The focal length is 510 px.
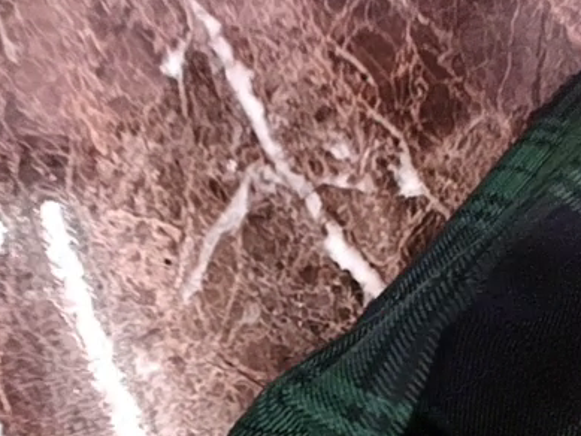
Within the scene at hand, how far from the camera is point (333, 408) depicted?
0.07m

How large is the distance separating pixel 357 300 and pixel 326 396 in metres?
0.05

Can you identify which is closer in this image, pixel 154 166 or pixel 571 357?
pixel 571 357

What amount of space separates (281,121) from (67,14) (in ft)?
0.25

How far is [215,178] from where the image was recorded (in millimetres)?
130

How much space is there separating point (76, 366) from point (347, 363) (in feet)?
0.27

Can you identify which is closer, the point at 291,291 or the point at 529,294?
the point at 529,294

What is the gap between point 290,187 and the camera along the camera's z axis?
0.13m

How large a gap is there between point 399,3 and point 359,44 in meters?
0.02

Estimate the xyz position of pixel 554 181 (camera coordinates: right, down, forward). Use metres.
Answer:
(0.047, -0.007, 0.083)

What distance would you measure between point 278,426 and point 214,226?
59 mm

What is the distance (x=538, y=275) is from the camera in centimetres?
7.7

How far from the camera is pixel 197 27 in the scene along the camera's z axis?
13.7cm

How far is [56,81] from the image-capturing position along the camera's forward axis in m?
0.14

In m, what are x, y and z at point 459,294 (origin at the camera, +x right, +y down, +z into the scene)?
(0.027, 0.012, 0.079)

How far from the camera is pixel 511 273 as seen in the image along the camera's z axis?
78 millimetres

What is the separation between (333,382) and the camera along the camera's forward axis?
0.08 meters

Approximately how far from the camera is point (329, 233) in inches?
5.01

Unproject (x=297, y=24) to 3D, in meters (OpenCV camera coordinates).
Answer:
(0.002, -0.054, 0.137)

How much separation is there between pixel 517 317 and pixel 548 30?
10.4 cm

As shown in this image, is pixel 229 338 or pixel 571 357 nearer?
pixel 571 357
